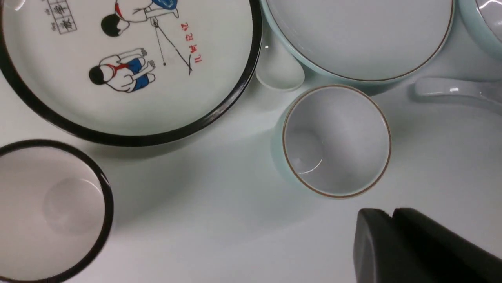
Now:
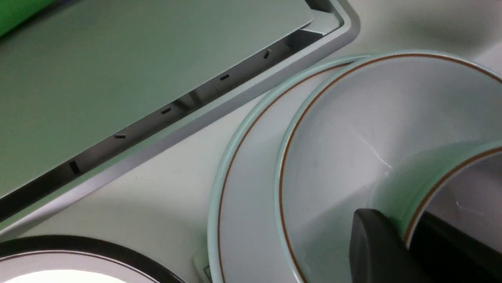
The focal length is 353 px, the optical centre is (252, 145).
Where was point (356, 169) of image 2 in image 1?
out of view
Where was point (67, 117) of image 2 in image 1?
out of view
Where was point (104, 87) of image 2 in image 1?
out of view
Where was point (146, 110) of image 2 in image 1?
out of view
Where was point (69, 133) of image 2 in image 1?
out of view
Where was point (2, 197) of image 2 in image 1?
out of view
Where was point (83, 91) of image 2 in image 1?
out of view
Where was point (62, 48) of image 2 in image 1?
out of view
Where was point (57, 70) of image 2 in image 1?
out of view
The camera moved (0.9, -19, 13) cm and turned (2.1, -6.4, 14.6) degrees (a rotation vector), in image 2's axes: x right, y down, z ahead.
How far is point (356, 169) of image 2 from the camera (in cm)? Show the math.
Same point in image 1: out of view, so can't triangulate
Depth by eye: about 18.6 cm
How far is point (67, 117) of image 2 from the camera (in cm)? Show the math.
Same point in image 1: out of view, so can't triangulate
Depth by eye: about 18.8 cm
